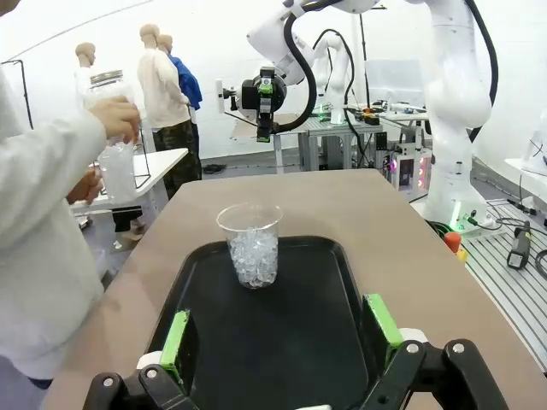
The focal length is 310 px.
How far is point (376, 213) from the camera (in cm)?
62.9
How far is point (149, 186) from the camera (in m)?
0.91
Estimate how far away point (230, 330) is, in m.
0.37
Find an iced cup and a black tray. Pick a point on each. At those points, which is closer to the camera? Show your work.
Iced cup: at (249, 219), depth ≈ 45.9 cm
Black tray: at (282, 348), depth ≈ 34.0 cm
Compare the depths: 34.0 < 45.9
Closer: black tray
